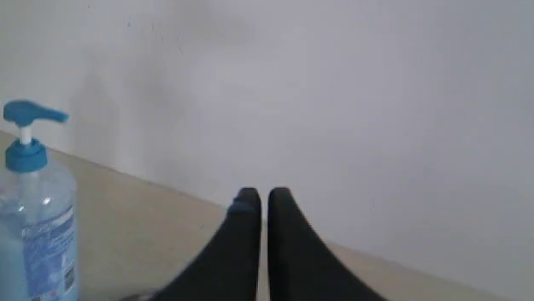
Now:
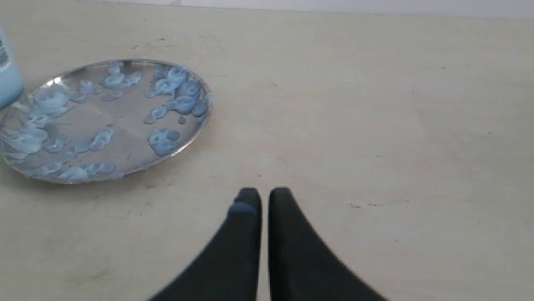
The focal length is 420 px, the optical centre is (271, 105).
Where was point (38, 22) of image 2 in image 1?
[107, 210]
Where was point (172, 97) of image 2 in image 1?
out of view
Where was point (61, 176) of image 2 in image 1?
out of view
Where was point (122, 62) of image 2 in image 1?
hidden
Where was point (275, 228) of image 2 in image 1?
on the gripper
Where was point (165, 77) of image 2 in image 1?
out of view
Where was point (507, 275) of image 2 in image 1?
out of view
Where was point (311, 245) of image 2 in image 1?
on the gripper
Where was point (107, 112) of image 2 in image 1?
out of view
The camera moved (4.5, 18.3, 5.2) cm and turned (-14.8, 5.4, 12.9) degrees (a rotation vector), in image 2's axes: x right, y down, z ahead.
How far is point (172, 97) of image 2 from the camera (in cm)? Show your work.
Match in image 1: out of view, so can't triangulate
Depth ~ 47.5 cm
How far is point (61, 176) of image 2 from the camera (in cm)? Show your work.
Match in image 1: out of view, so can't triangulate
Depth ~ 36.7 cm
